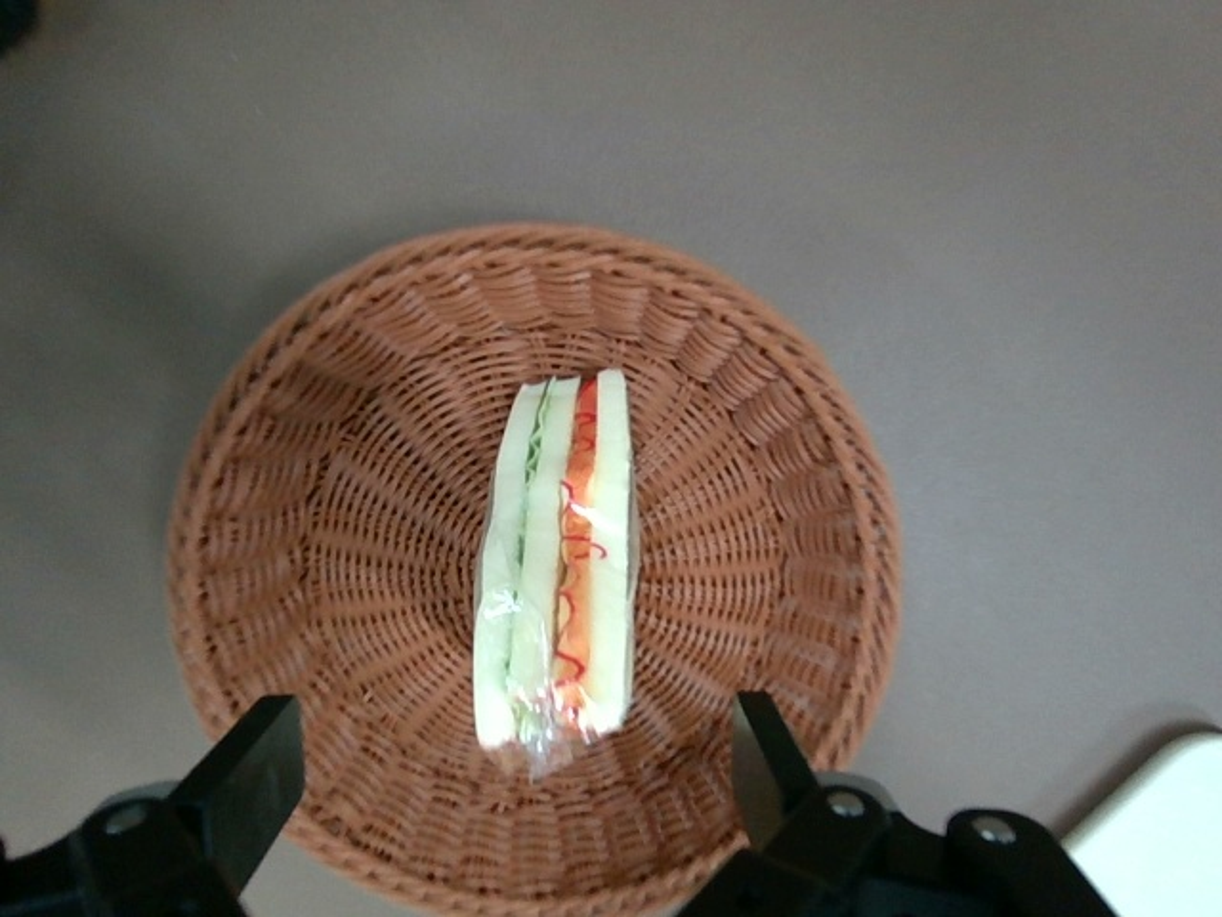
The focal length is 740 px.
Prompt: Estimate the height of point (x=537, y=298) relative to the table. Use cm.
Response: 2.7

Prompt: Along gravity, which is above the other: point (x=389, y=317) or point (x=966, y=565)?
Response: point (x=389, y=317)

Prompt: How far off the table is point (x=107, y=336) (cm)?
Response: 0.0

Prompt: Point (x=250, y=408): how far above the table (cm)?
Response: 5.1

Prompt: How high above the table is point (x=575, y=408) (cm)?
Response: 4.3

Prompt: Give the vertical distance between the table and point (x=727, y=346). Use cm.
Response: 4.0

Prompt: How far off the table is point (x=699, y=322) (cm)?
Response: 4.2

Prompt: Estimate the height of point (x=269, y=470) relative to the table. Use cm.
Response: 2.9

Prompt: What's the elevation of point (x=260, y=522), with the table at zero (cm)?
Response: 2.6

